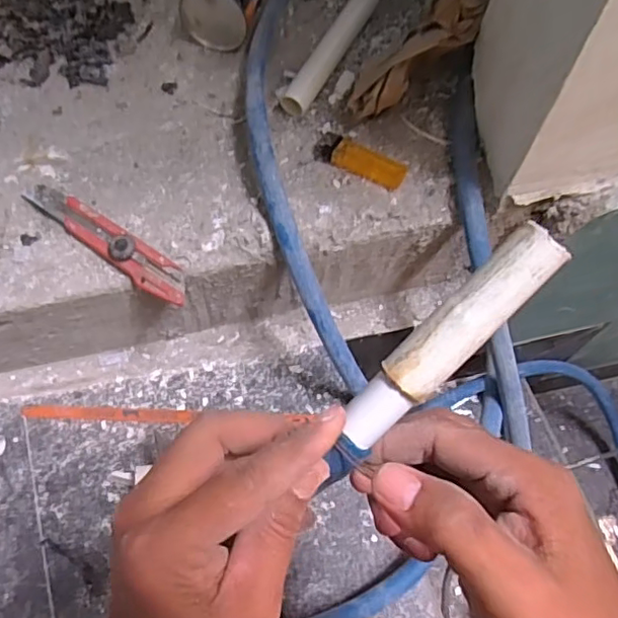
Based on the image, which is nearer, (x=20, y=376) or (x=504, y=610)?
(x=504, y=610)

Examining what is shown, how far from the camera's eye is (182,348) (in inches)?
24.19

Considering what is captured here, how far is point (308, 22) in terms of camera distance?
62.7 centimetres

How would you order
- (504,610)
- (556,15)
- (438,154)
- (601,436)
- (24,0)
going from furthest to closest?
(601,436), (24,0), (438,154), (556,15), (504,610)

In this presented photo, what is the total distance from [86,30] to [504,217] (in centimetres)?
44.7

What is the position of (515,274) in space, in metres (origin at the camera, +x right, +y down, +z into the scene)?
(0.078, -0.013, 0.236)

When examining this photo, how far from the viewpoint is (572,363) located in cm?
87.8

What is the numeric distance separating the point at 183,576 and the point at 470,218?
0.403 metres

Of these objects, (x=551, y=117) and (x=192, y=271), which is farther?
(x=192, y=271)

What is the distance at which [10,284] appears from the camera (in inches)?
19.68

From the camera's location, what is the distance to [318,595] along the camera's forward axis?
1.715 feet

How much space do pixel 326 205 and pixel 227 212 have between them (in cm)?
8.6

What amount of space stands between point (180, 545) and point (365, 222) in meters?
0.372

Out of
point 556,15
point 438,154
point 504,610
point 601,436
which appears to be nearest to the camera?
point 504,610

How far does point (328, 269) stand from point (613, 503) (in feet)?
2.311

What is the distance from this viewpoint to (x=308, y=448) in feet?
0.778

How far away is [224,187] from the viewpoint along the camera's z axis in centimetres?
54.5

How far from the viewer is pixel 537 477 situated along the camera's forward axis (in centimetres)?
23.5

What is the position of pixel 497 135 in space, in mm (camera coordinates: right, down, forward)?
(154, -141, 518)

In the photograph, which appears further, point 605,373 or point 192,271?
point 605,373

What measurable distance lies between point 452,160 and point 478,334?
342 millimetres

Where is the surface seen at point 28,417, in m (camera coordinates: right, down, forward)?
(-0.280, 0.109, 0.576)

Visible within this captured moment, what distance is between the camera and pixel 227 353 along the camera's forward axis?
618 mm
